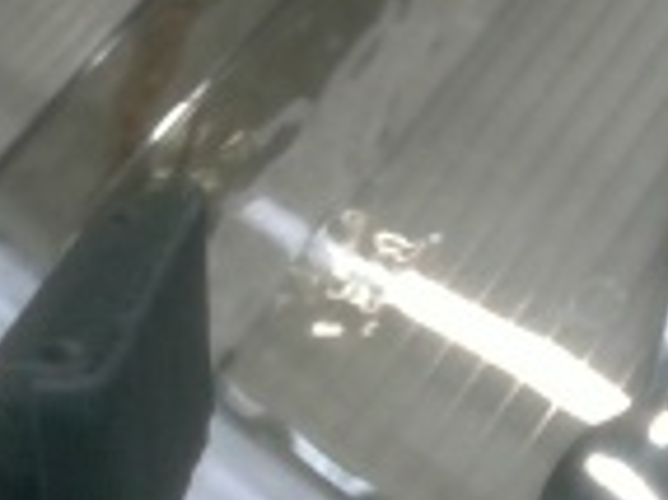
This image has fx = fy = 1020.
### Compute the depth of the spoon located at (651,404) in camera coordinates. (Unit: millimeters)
235 mm

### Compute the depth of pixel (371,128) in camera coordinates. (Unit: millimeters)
277 mm

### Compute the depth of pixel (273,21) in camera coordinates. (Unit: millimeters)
221 mm

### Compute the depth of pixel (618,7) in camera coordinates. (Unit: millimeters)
287 mm

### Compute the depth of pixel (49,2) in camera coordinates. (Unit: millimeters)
351 mm

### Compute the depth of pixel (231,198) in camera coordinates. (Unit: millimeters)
240 mm

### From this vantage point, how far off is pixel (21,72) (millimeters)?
339 mm

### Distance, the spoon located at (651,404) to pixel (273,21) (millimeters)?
123 mm

